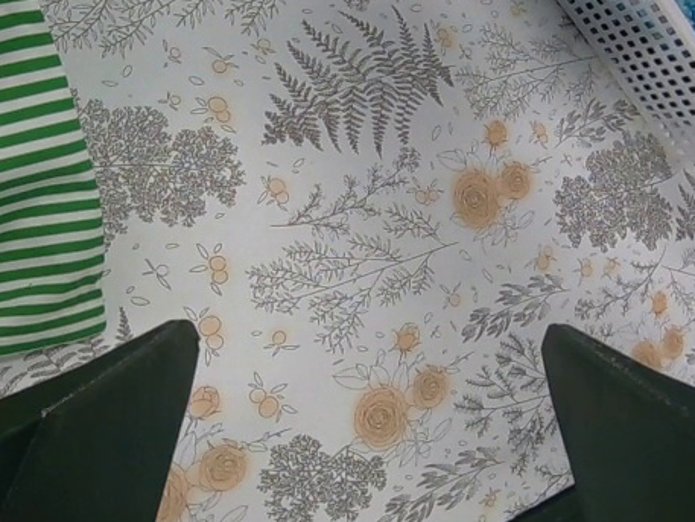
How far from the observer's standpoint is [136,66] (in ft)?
1.136

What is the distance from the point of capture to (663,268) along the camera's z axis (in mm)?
522

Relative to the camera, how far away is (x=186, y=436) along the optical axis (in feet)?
1.122

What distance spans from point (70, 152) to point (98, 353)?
4.37 inches

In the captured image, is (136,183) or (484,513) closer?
(136,183)

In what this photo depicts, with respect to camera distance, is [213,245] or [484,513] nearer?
[213,245]

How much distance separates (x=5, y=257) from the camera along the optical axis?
28.4cm

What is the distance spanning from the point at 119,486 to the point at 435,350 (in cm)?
32.4

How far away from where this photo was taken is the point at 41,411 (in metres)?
0.089

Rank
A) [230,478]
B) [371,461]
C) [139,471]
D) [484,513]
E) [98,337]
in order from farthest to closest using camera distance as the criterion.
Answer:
[484,513], [371,461], [230,478], [98,337], [139,471]

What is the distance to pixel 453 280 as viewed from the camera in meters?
0.426

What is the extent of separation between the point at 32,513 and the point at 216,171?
0.295 meters

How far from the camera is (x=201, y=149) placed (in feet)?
1.175

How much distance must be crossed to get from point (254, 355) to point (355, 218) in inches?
4.34

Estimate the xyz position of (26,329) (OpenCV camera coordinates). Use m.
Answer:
(-0.150, 0.032, 0.284)

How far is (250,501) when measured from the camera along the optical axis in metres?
0.354

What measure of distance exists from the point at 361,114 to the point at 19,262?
0.741 feet

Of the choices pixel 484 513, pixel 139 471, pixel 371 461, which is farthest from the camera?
pixel 484 513

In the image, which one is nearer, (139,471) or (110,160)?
(139,471)

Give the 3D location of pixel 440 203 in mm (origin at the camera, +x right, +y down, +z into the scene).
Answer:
(67, -41, 426)

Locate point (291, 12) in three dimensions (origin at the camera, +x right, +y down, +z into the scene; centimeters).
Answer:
(-3.6, -16.1, 38.9)

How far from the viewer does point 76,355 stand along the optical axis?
32.3 centimetres

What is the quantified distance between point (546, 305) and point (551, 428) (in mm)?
95
